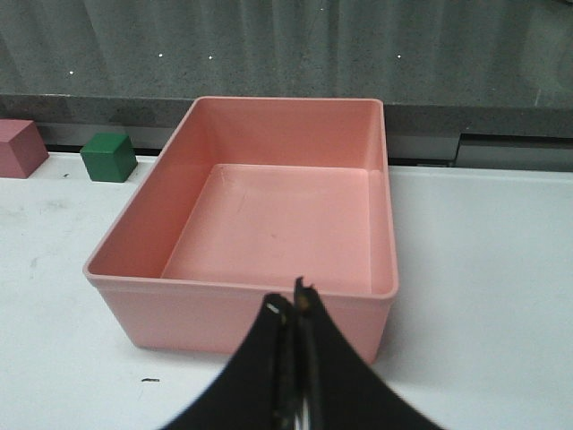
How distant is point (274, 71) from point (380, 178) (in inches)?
11.50

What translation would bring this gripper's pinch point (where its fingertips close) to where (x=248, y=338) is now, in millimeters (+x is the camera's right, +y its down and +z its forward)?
(-10, -5, -27)

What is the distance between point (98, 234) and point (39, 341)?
148 millimetres

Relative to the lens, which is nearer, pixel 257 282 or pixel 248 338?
pixel 248 338

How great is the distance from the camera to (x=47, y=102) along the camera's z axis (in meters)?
0.630

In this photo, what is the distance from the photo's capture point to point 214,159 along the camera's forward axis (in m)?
0.626

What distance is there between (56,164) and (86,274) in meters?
0.384

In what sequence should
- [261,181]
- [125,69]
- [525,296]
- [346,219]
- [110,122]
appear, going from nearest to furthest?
1. [525,296]
2. [346,219]
3. [261,181]
4. [110,122]
5. [125,69]

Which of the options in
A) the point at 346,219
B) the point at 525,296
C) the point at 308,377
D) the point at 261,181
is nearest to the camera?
the point at 308,377

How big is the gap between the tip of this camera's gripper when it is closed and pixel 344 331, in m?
0.239

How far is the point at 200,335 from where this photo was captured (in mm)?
374

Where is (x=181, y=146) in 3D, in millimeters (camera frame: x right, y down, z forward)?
(-120, -68, 515)

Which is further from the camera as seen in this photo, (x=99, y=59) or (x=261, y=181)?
(x=99, y=59)

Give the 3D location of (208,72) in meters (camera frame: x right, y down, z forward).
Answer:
(-0.114, -0.199, 0.665)

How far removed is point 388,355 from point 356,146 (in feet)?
0.948

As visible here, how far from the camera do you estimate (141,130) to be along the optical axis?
25.15 inches

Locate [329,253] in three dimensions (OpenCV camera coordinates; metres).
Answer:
(0.051, 0.053, 0.485)

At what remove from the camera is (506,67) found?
629mm

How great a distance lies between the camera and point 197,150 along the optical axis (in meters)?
0.566

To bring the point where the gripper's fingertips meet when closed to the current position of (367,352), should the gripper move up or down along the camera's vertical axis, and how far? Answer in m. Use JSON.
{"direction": "down", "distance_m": 0.089}

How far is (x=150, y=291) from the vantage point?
33.9 cm

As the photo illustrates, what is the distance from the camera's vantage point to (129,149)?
62.0 cm

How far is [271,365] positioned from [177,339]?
330 millimetres

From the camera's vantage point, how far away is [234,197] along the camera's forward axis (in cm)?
56.9

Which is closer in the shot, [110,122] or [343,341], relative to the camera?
[343,341]

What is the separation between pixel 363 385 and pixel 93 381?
1.241 ft

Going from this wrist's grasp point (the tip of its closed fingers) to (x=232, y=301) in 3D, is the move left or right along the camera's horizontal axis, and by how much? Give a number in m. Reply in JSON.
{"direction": "left", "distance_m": 0.042}
